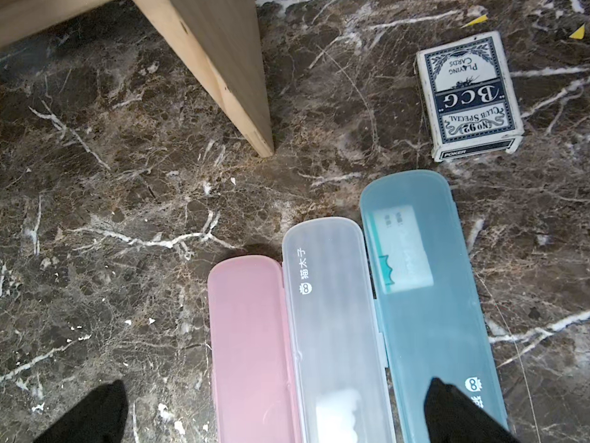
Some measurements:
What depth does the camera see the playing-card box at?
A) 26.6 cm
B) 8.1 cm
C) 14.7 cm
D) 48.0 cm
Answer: A)
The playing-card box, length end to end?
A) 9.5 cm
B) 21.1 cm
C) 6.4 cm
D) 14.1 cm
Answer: A)
